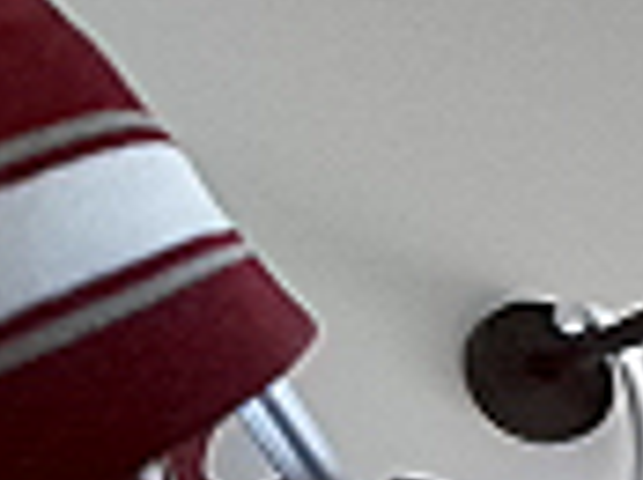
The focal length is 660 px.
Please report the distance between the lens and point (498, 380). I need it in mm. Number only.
217
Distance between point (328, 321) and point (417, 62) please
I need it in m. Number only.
0.113
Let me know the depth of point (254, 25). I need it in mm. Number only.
257
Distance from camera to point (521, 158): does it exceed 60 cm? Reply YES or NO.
NO
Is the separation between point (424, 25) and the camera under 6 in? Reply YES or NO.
NO
